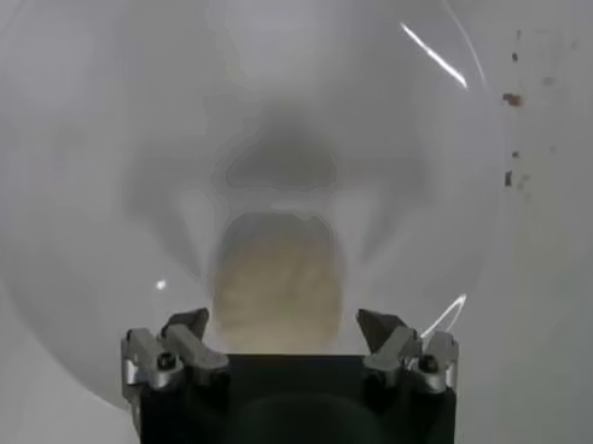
**Give me the range from the camera to the baozi at [275, 282]. No need to be exact.**
~26 cm

**Give me the range from the camera to the point at [133, 41]. No need to be exact.**
~23 cm

**Give me the range from the camera to the point at [565, 120]. No need to be exact.**
~30 cm

**Give me the range from the camera to the point at [213, 158]. No need to be exact.**
~25 cm

**Give me the range from the camera to the point at [486, 76]. No need to be exact.**
~28 cm

